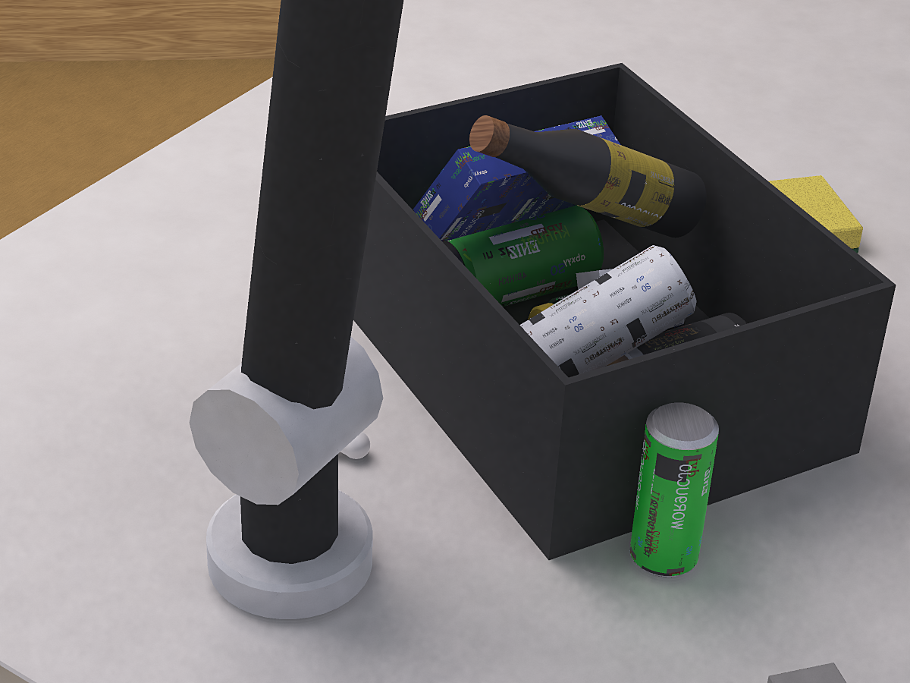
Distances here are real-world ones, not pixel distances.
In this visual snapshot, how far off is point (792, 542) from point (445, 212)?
0.40 m

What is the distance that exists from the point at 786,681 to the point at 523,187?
509 millimetres

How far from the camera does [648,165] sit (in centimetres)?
155.5

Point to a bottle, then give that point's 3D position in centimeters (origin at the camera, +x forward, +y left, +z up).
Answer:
[598, 174], at (151.6, -11.9, 13.7)

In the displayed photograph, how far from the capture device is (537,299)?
1687 millimetres

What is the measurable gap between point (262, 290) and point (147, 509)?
0.31 m

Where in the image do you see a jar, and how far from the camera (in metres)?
(532, 254), 1.635 metres

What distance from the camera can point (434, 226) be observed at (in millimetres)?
1567

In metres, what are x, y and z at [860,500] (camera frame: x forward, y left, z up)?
(1.482, -0.327, -0.128)

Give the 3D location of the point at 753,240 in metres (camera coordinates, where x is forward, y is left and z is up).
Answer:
(1.579, -0.256, 0.086)

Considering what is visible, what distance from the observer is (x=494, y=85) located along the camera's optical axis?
2.02 m

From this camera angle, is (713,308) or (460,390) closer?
(460,390)

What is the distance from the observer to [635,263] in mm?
1491

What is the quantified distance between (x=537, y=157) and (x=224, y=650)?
18.55 inches

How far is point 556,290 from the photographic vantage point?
167.3 centimetres

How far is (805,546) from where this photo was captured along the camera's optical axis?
1.44 meters

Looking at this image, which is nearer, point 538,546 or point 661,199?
point 538,546

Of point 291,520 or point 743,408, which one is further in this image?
point 743,408

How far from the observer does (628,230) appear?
5.790 ft
